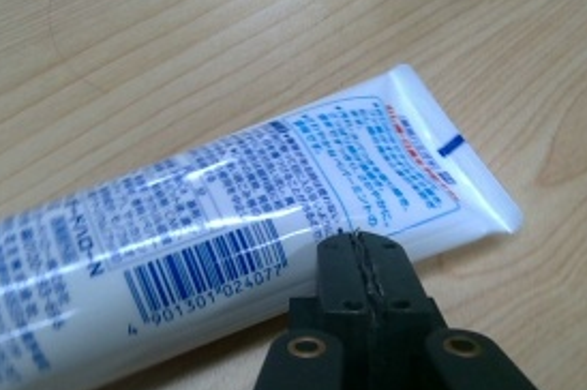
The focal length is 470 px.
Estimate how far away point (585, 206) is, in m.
0.134
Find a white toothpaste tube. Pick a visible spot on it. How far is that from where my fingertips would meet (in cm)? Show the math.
Where the fingertips would meet: at (346, 277), depth ≈ 11.4 cm
White toothpaste tube: at (65, 294), depth ≈ 9.5 cm
Forward = object depth − fingertip depth = 9.5 − 11.4 = -1.9 cm
Right of the fingertips ≈ -5.9 cm
Down from the fingertips ≈ 0.2 cm
Straight-line distance = √(forward² + right² + down²) = √((-1.9)² + (-5.9)² + 0.2²) = 6.2 cm
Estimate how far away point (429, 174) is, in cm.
12.3
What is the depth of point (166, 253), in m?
0.101
